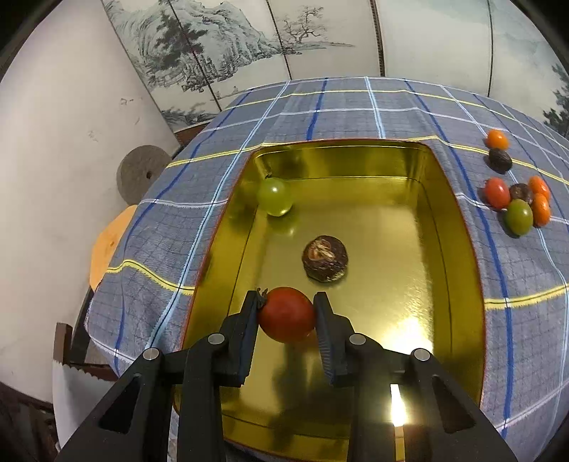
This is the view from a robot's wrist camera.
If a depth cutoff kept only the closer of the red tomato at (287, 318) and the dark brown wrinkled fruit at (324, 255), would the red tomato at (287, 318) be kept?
yes

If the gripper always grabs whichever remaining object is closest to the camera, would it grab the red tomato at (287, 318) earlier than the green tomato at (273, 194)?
yes

